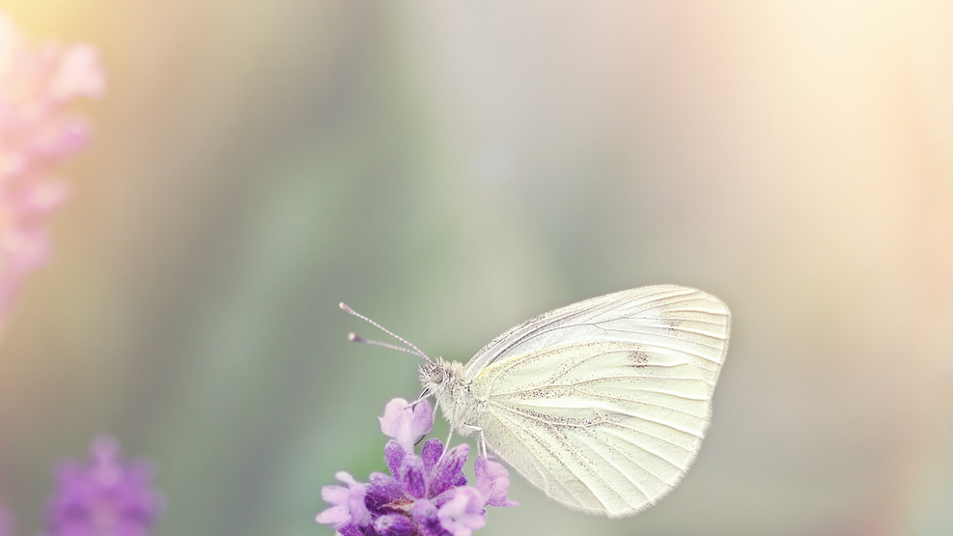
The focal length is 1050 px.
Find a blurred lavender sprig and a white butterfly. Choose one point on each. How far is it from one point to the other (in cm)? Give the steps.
Blurred lavender sprig: pixel (11, 193), depth ≈ 9.0 cm
White butterfly: pixel (591, 394), depth ≈ 10.3 cm
Gap across the image ≈ 5.5 cm
Depth gap = 10.3 − 9.0 = 1.3 cm
Straight-line distance = √(gap across the image² + depth gap²) = √(5.5² + 1.3²) = 5.7 cm
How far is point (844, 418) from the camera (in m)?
0.127
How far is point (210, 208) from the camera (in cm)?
12.1
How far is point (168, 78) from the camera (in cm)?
12.1
